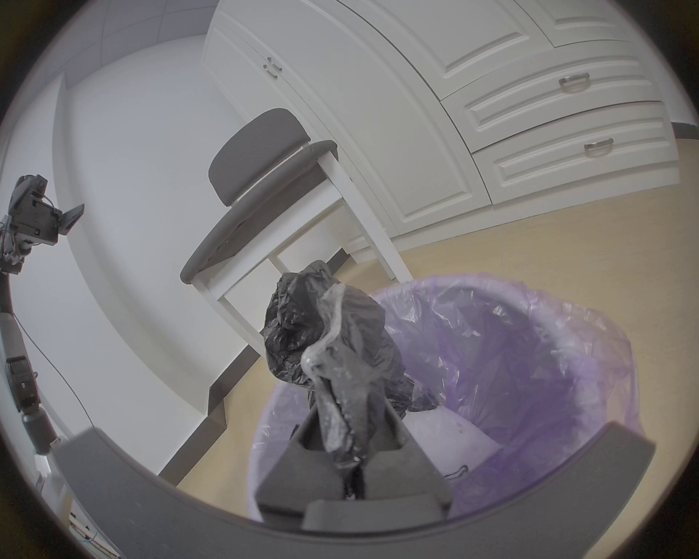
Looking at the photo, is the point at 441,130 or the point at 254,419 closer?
the point at 441,130

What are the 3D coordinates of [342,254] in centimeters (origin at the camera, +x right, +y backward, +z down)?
(-4.5, -135.6, -18.0)

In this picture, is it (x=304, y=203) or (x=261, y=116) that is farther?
(x=261, y=116)

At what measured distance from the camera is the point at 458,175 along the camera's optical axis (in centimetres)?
51.6

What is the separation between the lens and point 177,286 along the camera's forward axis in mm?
722

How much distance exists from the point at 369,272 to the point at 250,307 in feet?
2.176

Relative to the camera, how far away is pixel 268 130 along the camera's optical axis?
0.503 meters

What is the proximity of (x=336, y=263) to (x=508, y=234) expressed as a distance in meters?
1.028

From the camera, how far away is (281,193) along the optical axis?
264 mm

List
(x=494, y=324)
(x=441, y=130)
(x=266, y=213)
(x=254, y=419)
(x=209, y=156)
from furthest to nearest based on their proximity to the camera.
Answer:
(x=209, y=156)
(x=254, y=419)
(x=441, y=130)
(x=266, y=213)
(x=494, y=324)

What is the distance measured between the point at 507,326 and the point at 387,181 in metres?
0.715

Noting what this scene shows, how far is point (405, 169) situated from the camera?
606 mm

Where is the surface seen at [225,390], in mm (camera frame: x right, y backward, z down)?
(-640, -783, 572)

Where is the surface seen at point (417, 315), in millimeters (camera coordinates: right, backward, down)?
(62, -164, 32)

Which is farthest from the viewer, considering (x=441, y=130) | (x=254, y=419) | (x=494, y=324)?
(x=254, y=419)

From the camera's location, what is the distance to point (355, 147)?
642 millimetres

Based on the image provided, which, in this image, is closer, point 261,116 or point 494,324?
point 494,324

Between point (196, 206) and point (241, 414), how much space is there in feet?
3.361

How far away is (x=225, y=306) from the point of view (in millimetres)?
338

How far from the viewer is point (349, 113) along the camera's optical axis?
54.8 cm

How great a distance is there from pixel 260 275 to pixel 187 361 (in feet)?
1.965

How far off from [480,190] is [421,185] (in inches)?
8.12

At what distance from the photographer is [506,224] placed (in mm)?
524
